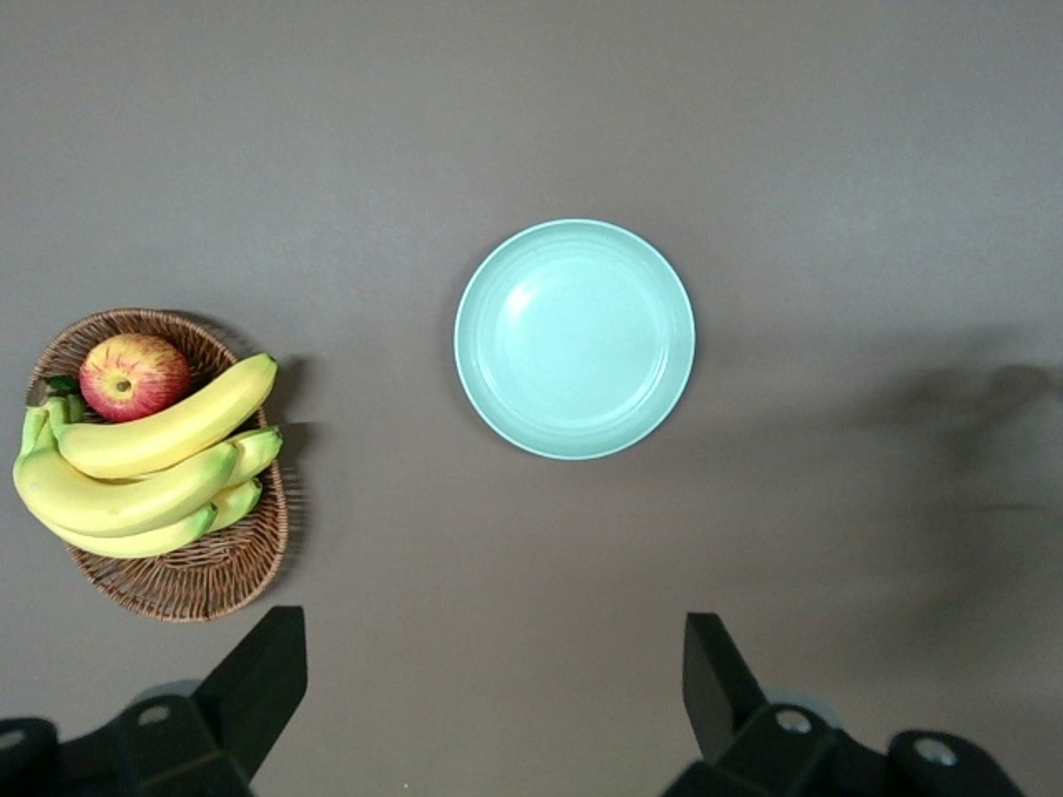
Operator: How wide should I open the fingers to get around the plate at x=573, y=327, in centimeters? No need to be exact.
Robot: 20 cm
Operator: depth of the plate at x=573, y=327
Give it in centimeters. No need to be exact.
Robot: I'd say 55 cm.
